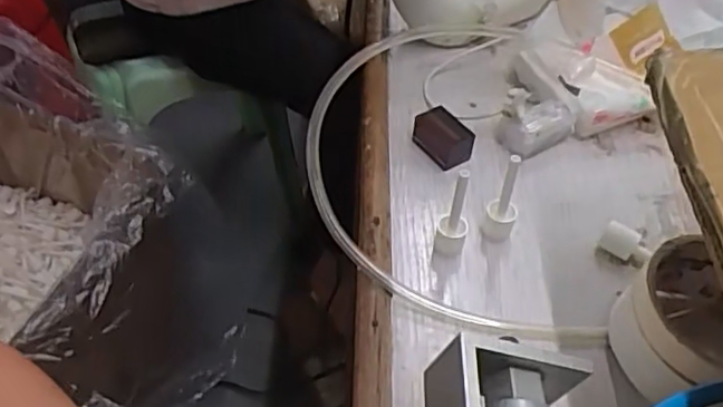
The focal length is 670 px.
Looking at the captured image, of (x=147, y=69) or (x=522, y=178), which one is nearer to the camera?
(x=522, y=178)

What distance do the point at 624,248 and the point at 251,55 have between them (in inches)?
26.66

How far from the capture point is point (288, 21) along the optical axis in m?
0.963

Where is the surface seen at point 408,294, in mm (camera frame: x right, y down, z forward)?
(27, 53, 388)

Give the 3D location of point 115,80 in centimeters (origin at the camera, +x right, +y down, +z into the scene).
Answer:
(-38.3, -19.1, 104.2)

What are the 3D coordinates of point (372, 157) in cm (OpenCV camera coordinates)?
(0.7, -3.1, 46.4)

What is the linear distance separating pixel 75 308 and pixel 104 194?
0.537 feet

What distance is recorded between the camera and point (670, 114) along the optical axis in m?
0.296

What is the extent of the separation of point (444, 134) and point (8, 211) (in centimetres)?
83.1

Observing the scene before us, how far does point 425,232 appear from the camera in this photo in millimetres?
426

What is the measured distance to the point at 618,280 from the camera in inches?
15.99

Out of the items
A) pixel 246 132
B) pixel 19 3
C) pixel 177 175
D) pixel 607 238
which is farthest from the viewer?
pixel 246 132

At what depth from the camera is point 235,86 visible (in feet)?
3.251

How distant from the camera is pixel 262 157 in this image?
4.787 ft

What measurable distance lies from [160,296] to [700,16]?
565mm

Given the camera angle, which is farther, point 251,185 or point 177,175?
point 251,185

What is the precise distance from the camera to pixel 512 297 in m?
0.400

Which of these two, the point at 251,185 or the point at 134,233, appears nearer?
the point at 134,233

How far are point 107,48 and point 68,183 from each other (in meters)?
0.234

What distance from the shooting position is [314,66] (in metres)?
0.971

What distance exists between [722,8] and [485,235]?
0.776 ft

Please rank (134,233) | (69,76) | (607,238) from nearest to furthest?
(607,238)
(134,233)
(69,76)

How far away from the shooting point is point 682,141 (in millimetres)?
284
